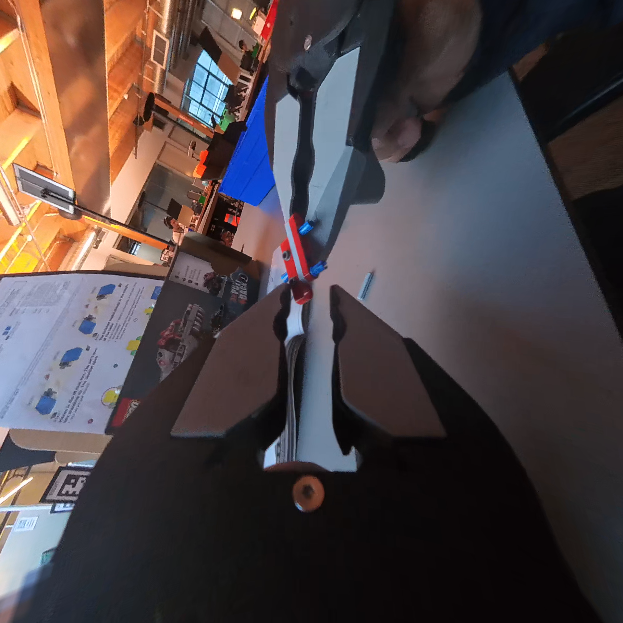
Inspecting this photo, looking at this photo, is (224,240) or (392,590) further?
(224,240)

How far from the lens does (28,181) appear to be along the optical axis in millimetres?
1760

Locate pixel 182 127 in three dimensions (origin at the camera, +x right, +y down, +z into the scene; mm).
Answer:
(-2157, -3087, 4382)

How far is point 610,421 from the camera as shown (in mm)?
87

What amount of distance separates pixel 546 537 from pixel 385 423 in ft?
0.11

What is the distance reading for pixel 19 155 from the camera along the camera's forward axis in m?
4.10

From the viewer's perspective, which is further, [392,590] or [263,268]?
[263,268]

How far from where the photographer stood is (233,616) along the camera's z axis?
37 millimetres

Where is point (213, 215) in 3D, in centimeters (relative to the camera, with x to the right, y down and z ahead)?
(-83.2, -82.1, 223.1)

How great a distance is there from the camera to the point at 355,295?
0.23m

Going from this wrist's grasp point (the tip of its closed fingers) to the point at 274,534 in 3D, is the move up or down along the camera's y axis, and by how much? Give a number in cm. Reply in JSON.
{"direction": "down", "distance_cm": 5.3}

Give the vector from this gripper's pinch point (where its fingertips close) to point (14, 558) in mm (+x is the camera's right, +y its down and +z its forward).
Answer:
(-4132, 3460, 3487)

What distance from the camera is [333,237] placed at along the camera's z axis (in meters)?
0.15

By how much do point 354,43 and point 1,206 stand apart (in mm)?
5729

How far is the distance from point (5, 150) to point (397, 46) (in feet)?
19.02

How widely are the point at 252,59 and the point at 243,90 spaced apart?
2.591 feet

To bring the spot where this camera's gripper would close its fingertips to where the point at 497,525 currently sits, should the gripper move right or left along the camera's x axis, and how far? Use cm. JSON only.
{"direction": "right", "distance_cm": 3.5}

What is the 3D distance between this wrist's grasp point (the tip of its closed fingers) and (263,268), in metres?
0.35

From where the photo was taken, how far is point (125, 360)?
1.454 ft

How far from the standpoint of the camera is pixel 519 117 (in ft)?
0.49

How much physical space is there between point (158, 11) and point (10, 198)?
451.7 centimetres

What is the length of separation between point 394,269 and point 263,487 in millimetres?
175

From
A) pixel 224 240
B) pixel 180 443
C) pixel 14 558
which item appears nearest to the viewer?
pixel 180 443

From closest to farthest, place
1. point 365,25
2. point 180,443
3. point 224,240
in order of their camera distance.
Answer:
point 180,443 → point 365,25 → point 224,240

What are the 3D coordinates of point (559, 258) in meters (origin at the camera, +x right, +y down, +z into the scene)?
(0.108, -0.023, 0.113)

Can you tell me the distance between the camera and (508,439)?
0.11 meters

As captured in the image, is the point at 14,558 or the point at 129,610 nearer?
the point at 129,610
